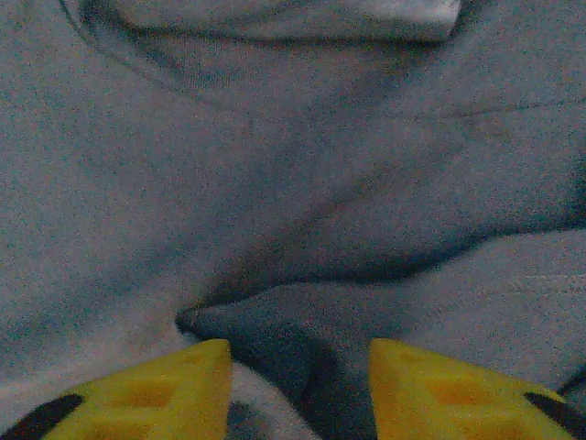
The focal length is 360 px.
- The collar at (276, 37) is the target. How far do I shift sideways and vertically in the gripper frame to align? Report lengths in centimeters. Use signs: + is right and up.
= -0.8, 7.5
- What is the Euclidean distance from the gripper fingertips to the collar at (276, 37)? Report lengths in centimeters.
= 9.7
